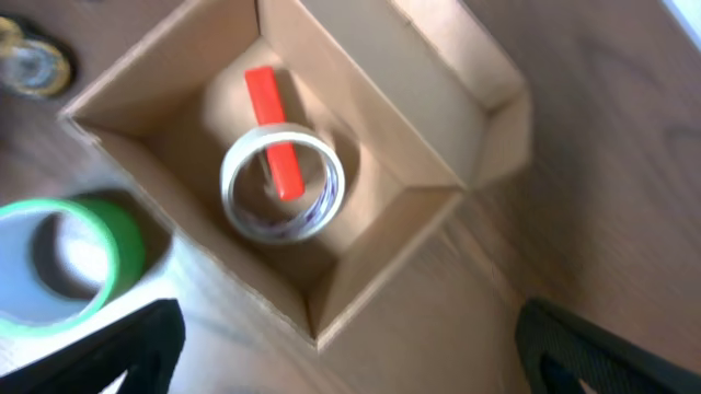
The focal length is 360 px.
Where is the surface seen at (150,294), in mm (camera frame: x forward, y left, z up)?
(286, 159, -81)

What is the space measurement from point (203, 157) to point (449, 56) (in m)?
0.231

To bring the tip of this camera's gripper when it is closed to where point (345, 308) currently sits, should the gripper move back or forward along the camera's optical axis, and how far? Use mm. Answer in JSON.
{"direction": "forward", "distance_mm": 122}

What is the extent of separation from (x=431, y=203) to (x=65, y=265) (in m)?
0.284

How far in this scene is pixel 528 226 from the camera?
0.346 metres

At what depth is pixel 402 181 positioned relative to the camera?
315mm

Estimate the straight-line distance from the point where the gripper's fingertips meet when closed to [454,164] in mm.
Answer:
159

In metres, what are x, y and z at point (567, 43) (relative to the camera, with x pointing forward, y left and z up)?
(0.351, -0.220, 0.152)

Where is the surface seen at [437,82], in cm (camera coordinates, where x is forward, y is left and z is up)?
(28.1, -7.2, 8.9)

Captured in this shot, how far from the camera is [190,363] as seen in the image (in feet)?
0.958

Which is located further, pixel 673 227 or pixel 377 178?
pixel 673 227

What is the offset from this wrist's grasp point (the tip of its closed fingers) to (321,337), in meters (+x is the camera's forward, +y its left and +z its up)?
(0.116, 0.015, -0.050)

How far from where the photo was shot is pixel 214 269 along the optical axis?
0.964ft

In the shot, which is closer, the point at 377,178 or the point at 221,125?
the point at 221,125

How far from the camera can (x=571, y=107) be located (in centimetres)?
35.2

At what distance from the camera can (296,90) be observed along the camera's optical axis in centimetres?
30.3

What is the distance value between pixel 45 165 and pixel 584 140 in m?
0.480

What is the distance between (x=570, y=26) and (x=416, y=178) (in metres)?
0.238

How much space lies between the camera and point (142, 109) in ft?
0.786

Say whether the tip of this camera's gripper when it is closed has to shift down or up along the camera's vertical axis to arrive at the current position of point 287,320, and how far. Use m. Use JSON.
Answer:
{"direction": "down", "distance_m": 0.040}

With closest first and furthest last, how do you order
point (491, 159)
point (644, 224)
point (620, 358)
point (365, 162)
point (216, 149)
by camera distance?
point (620, 358)
point (491, 159)
point (216, 149)
point (365, 162)
point (644, 224)

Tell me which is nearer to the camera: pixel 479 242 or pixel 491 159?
pixel 491 159

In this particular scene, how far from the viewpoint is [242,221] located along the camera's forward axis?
0.258 m

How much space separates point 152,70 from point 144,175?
6.3 centimetres

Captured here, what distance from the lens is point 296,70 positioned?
29.7 cm

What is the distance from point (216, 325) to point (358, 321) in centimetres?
12.1

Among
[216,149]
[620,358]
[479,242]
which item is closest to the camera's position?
[620,358]
